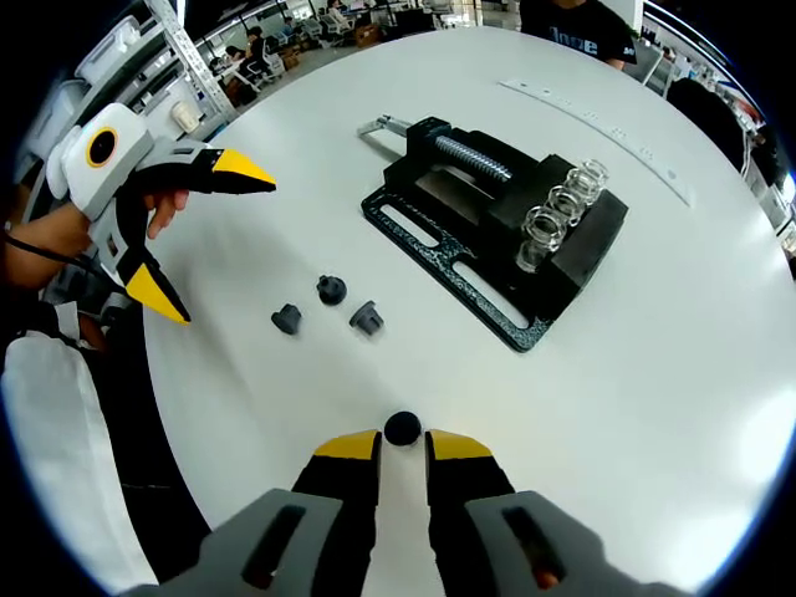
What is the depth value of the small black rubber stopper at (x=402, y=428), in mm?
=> The small black rubber stopper at (x=402, y=428) sits about 123mm away.
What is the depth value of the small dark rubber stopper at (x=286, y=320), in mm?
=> The small dark rubber stopper at (x=286, y=320) sits about 154mm away.
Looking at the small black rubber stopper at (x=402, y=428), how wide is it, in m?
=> Roughly 0.018m.
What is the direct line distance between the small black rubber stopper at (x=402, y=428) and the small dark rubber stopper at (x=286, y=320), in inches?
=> 3.7in
